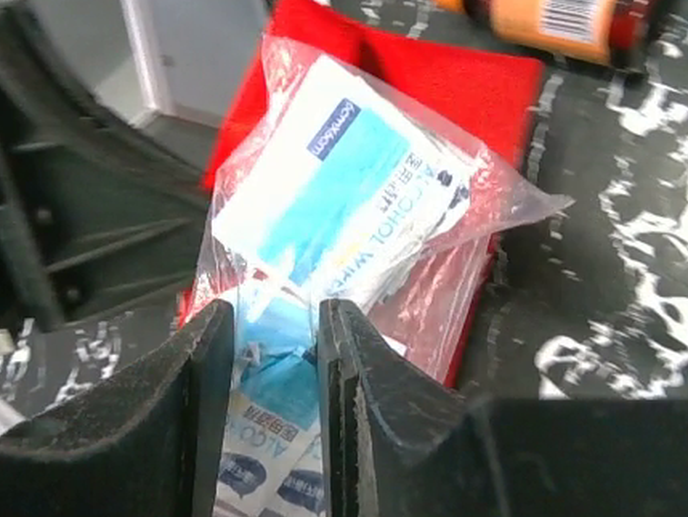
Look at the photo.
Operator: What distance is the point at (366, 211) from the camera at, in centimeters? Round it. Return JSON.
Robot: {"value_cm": 14}
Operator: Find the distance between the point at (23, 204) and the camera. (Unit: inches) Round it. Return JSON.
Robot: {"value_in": 7}
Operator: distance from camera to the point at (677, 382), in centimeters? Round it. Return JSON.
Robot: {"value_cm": 26}
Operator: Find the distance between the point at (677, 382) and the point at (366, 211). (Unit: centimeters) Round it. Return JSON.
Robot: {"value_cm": 19}
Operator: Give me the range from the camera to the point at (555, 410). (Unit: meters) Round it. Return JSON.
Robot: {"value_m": 0.04}
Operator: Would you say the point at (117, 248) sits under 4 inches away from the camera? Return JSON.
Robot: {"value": false}
